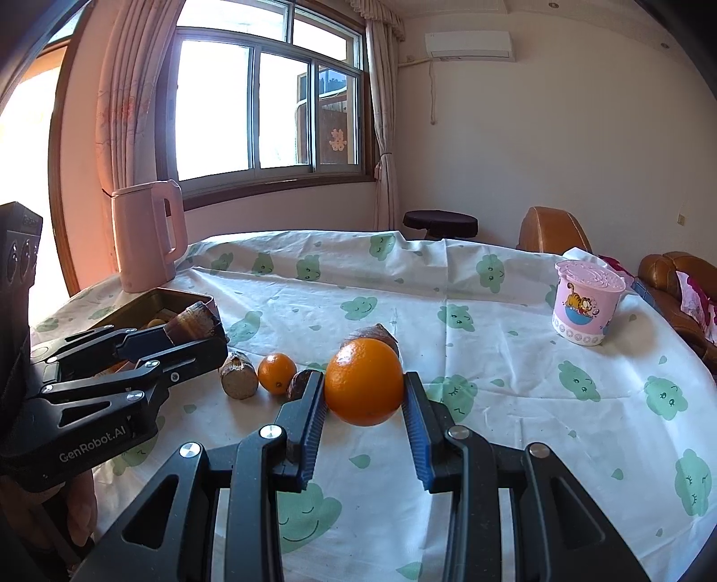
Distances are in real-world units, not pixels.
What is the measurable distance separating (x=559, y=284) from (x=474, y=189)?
2.195m

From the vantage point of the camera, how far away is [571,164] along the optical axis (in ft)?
4.965

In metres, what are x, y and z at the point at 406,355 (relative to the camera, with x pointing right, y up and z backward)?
(0.044, -0.046, -0.263)

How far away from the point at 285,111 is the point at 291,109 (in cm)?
6.5

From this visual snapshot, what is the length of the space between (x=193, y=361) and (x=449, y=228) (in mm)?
2004

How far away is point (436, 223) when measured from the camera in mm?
1897

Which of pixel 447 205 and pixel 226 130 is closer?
pixel 226 130

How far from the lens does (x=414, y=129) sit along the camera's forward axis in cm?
212.3

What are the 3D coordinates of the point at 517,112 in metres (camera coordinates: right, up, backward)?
(1.297, 1.629, -1.572)

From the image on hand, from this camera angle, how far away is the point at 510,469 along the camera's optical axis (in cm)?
6.1

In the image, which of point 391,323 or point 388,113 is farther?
point 388,113

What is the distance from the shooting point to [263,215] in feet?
4.768

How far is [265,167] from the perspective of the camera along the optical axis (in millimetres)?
1447

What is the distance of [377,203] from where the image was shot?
2.312 meters

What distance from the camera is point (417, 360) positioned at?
25.5 centimetres

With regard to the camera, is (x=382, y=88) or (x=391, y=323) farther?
(x=382, y=88)

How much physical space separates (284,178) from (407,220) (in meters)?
0.971

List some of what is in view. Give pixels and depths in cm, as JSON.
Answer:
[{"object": "orange", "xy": [364, 387], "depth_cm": 10.3}]
